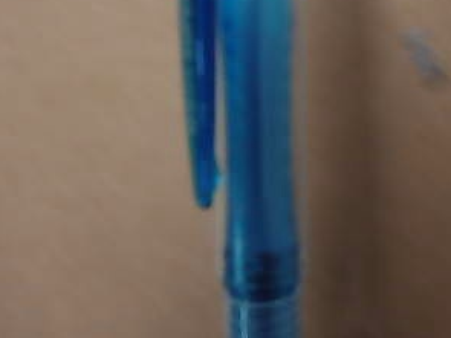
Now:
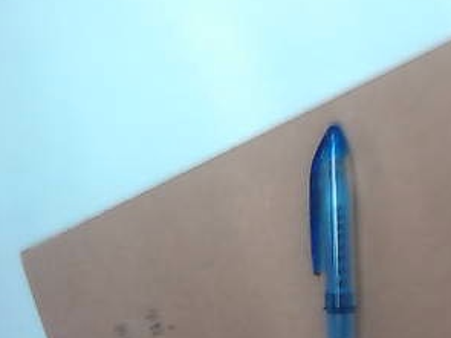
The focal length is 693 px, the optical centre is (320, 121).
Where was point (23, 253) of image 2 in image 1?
out of view
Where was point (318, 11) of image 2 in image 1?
out of view
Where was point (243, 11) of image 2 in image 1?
out of view
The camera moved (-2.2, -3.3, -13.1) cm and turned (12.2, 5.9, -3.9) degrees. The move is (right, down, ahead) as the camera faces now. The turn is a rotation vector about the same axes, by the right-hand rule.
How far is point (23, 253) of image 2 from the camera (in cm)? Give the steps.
Match in image 1: out of view, so can't triangulate
Depth ≈ 27.6 cm
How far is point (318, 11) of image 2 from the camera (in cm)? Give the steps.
Match in image 1: out of view, so can't triangulate
Depth ≈ 28.5 cm
